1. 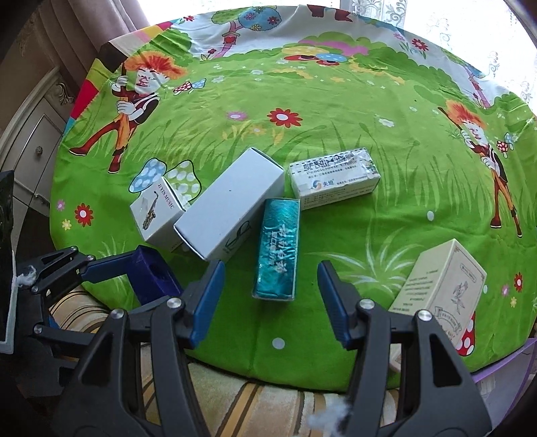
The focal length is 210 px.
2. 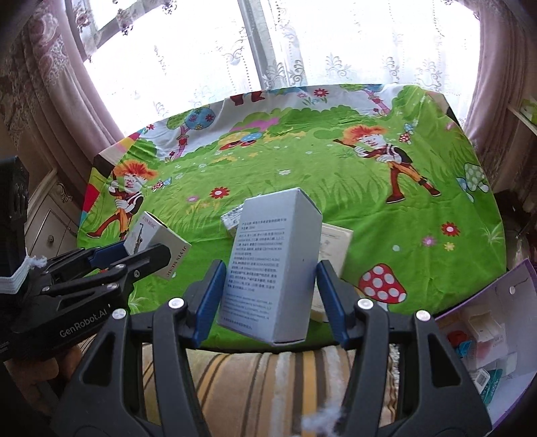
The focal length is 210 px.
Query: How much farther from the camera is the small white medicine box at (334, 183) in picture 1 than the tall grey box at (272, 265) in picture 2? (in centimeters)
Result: 5.5 cm
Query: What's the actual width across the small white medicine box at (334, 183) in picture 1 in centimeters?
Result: about 4.0 cm
